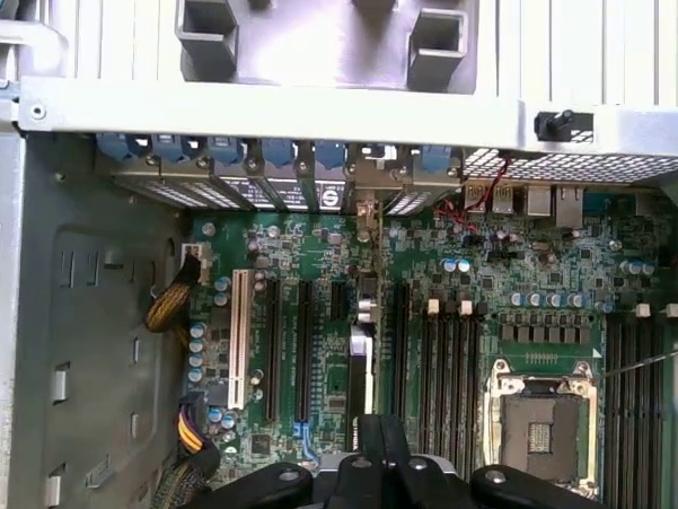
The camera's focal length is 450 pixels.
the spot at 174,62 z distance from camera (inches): 12.1
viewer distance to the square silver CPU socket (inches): 11.3
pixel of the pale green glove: no pale green glove in view
